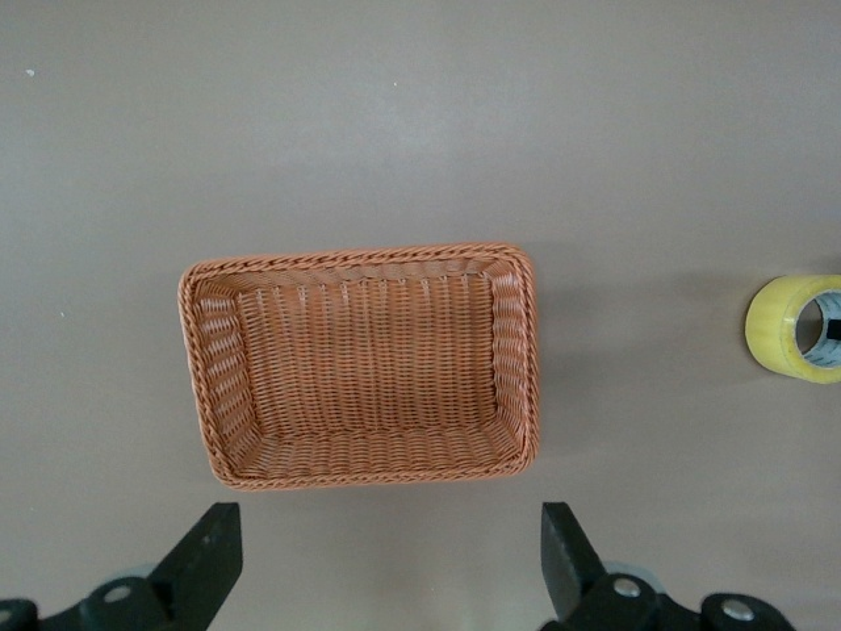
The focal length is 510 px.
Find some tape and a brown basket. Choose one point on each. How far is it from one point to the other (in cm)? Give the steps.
Tape: pixel (790, 330), depth ≈ 51.3 cm
Brown basket: pixel (527, 342), depth ≈ 49.9 cm
Offset across the image ≈ 27.1 cm
Depth offset = 51.3 − 49.9 = 1.4 cm
Total distance = √(offset across the image² + depth offset²) = √(27.1² + 1.4²) = 27.1 cm
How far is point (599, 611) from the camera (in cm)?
9.7
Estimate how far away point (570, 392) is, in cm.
57.4
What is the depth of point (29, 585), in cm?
62.6
